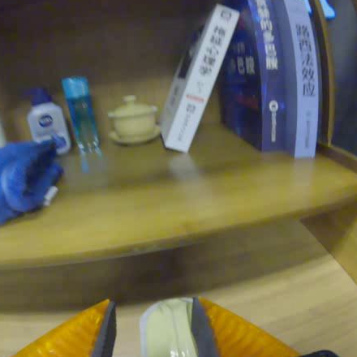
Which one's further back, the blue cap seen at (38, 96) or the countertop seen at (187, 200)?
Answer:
The blue cap
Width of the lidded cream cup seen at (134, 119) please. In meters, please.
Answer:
0.071 m
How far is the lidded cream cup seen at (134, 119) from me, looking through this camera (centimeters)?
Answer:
37.2 cm
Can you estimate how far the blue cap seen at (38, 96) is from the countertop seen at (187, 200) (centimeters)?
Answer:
31.8 cm
